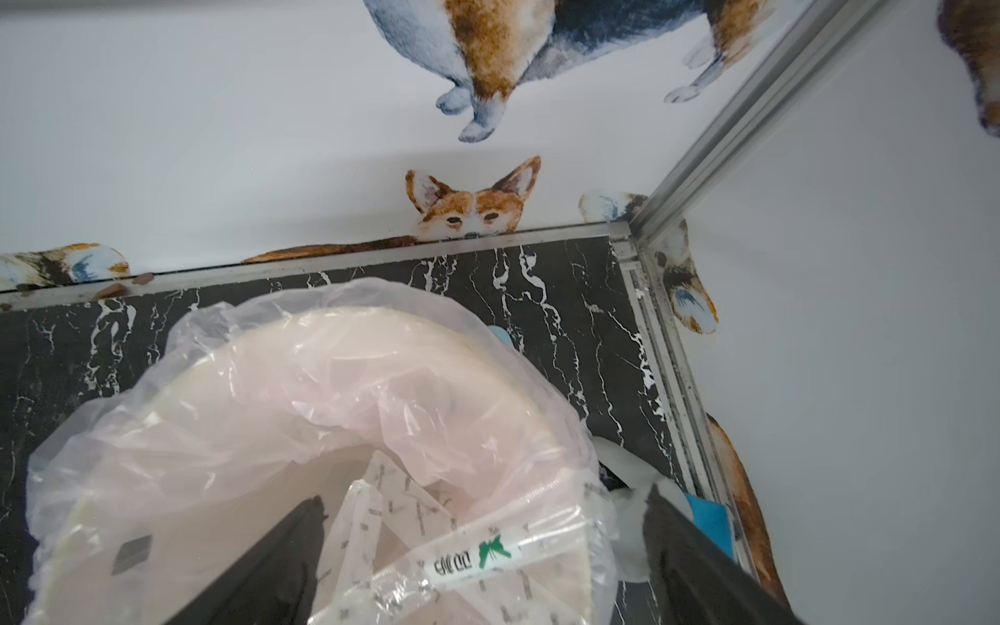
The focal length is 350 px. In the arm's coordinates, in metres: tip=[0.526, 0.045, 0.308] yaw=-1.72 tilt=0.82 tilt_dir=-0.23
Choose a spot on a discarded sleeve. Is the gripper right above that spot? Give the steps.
Discarded sleeve: at (472, 563)
Where the gripper would land: (474, 493)
Offset right in the picture ≈ 0.000 m
Offset up in the picture ≈ -0.024 m
Picture right, in the arm's axes = (cos(yaw), sin(yaw)) = (cos(-1.72), sin(-1.72)) = (-0.149, -0.989)
Picture up, in the arm's axes = (-sin(yaw), cos(yaw)) = (0.989, -0.149)
Move = offset right × picture right + offset up × picture up = 0.000 × (-0.149, -0.989) + (-0.024) × (0.989, -0.149) = (-0.024, 0.004) m
Goal = tip + move = (0.526, 0.045) + (-0.024, 0.004) = (0.502, 0.049) m
Distance to move = √((-0.024)² + 0.004²) = 0.024 m
Lined up (within 0.02 m)? 0.024 ≥ 0.02, so no
